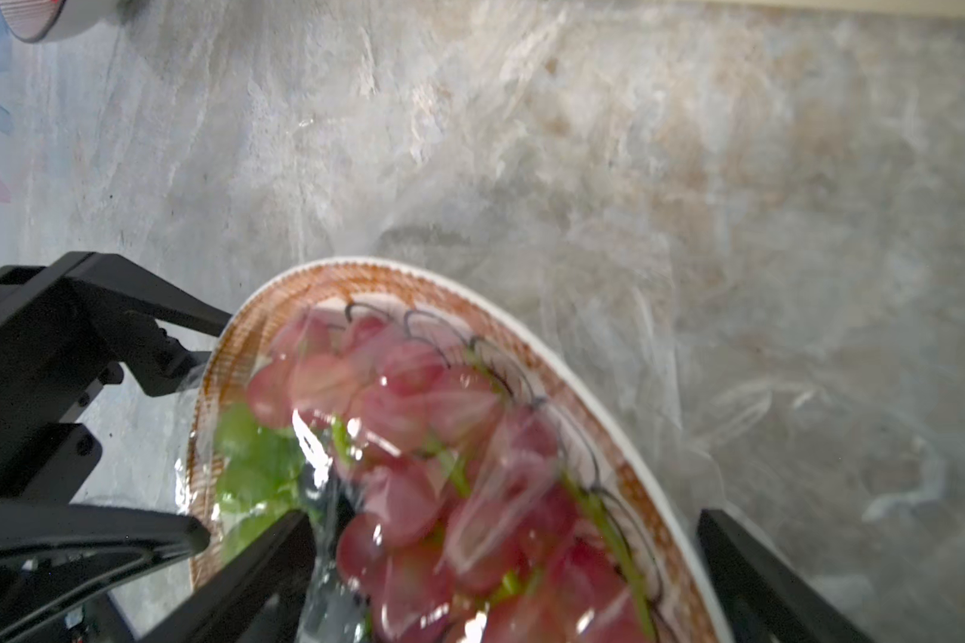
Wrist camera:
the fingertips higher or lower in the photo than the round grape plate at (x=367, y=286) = Lower.
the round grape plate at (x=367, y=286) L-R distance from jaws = Left 1.7 inches.
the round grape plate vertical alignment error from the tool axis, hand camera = Up 1.6 inches.
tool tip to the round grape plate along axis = 1.6 inches.
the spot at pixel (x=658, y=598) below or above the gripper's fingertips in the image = Below.
